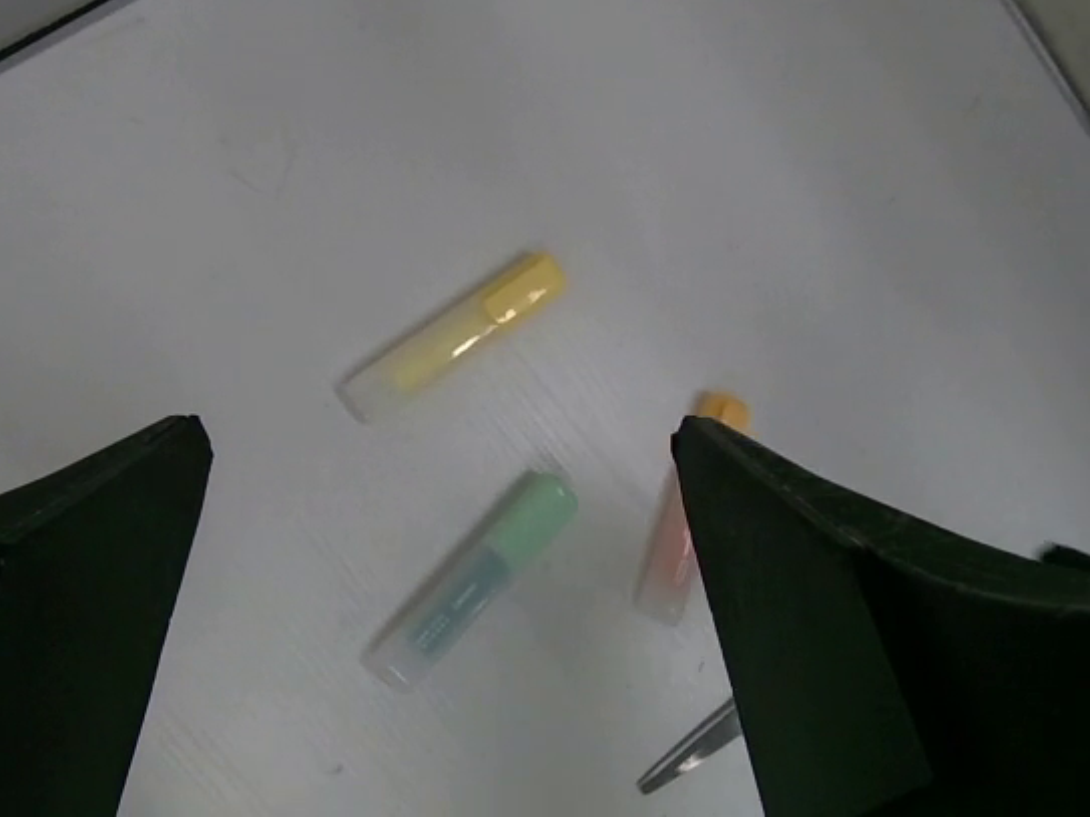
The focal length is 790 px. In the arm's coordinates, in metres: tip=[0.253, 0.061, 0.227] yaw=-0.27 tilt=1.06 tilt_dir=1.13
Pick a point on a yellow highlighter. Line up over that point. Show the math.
Yellow highlighter: at (530, 284)
Going straight down, the gripper lands at: (324, 451)
Offset right in the image: about 0.094 m
Offset up in the image: about 0.079 m
Image right, in the arm's axes = (cos(yaw), sin(yaw)) = (cos(-0.27), sin(-0.27)) = (0.964, -0.267)
Image up, in the arm's axes = (-sin(yaw), cos(yaw)) = (0.267, 0.964)
Move = offset right * image right + offset up * image up = 0.094 * (0.964, -0.267) + 0.079 * (0.267, 0.964) = (0.112, 0.051) m
Target = tip + move = (0.253, 0.061) + (0.112, 0.051) = (0.365, 0.112) m
Length of the move = sqrt(0.112^2 + 0.051^2) = 0.123 m
Lined up before the move (within 0.02 m)? 0.123 >= 0.02, so no
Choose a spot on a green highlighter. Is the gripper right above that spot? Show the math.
Green highlighter: at (538, 506)
Going straight down, the gripper lands at: (324, 451)
Offset right in the image: about 0.097 m
Offset up in the image: about -0.025 m
Image right, in the arm's axes = (cos(yaw), sin(yaw)) = (cos(-0.27), sin(-0.27)) = (0.964, -0.267)
Image up, in the arm's axes = (-sin(yaw), cos(yaw)) = (0.267, 0.964)
Move = offset right * image right + offset up * image up = 0.097 * (0.964, -0.267) + (-0.025) * (0.267, 0.964) = (0.087, -0.050) m
Target = tip + move = (0.253, 0.061) + (0.087, -0.050) = (0.340, 0.011) m
Length of the move = sqrt(0.087^2 + (-0.050)^2) = 0.100 m
Lined up (within 0.02 m)? 0.100 >= 0.02, so no
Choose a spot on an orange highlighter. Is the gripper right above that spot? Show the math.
Orange highlighter: at (669, 571)
Going straight down, the gripper lands at: (324, 451)
Offset right in the image: about 0.170 m
Offset up in the image: about -0.059 m
Image right, in the arm's axes = (cos(yaw), sin(yaw)) = (cos(-0.27), sin(-0.27)) = (0.964, -0.267)
Image up, in the arm's axes = (-sin(yaw), cos(yaw)) = (0.267, 0.964)
Move = offset right * image right + offset up * image up = 0.170 * (0.964, -0.267) + (-0.059) * (0.267, 0.964) = (0.148, -0.102) m
Target = tip + move = (0.253, 0.061) + (0.148, -0.102) = (0.401, -0.041) m
Length of the move = sqrt(0.148^2 + (-0.102)^2) = 0.180 m
Lined up (within 0.02 m)? 0.180 >= 0.02, so no
